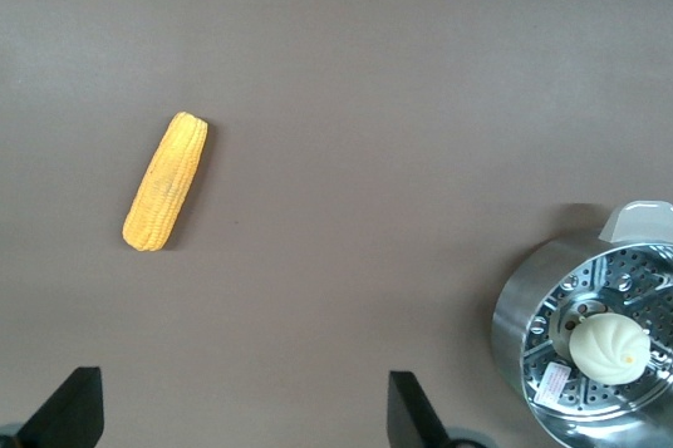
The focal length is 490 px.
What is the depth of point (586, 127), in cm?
52.9
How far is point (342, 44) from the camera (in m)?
0.522
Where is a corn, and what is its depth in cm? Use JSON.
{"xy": [160, 197], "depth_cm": 50.7}
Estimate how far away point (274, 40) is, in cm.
52.3
